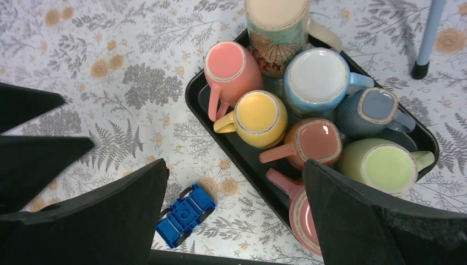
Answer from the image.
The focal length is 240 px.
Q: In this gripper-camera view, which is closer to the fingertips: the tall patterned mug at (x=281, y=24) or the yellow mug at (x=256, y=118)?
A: the yellow mug
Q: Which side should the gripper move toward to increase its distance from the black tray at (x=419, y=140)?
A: left
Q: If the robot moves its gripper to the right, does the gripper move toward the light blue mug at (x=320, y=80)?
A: yes
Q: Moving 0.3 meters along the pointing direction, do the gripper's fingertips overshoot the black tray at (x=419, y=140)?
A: yes
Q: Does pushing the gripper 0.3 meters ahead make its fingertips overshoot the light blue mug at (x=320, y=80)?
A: yes
